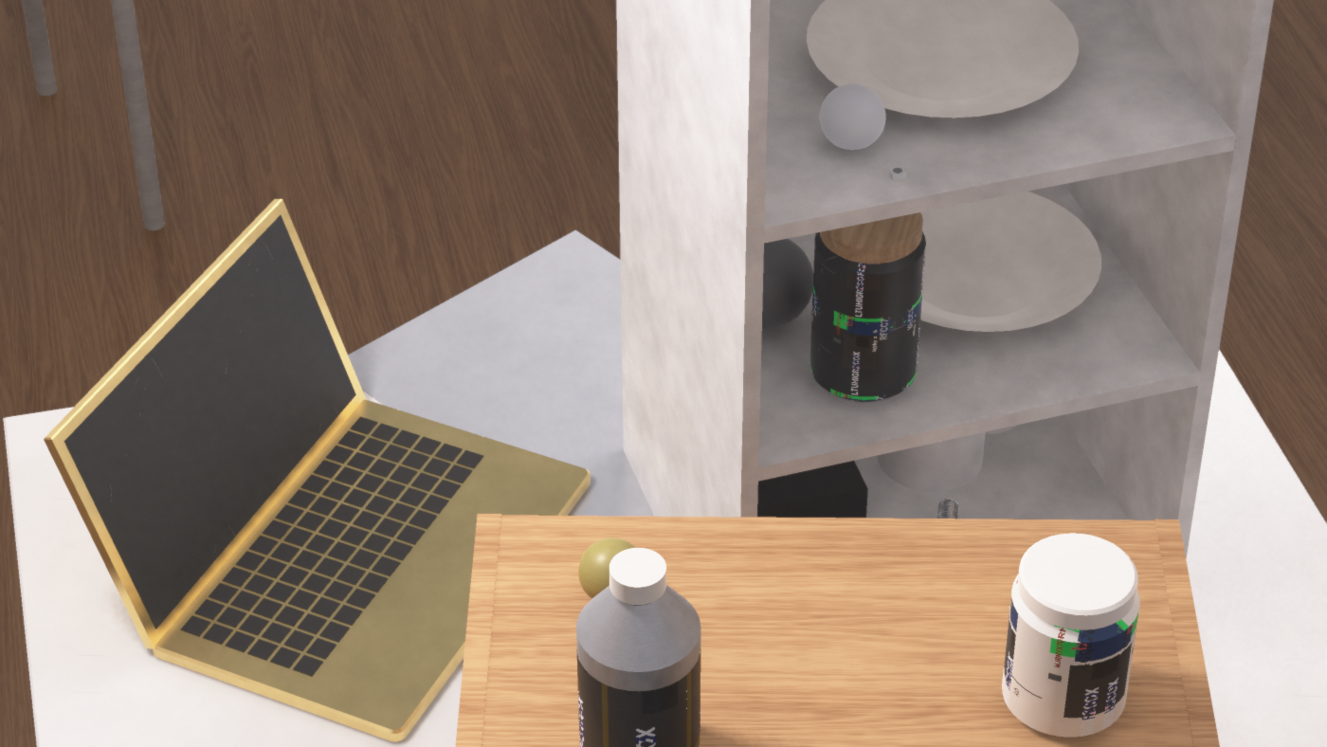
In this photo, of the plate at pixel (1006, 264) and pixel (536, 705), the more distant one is the plate at pixel (1006, 264).
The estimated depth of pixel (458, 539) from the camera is 7.1 ft.
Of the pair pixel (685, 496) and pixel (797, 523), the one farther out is pixel (685, 496).
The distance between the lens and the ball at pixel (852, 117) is 6.0 ft.
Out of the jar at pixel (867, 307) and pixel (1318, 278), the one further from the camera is pixel (1318, 278).
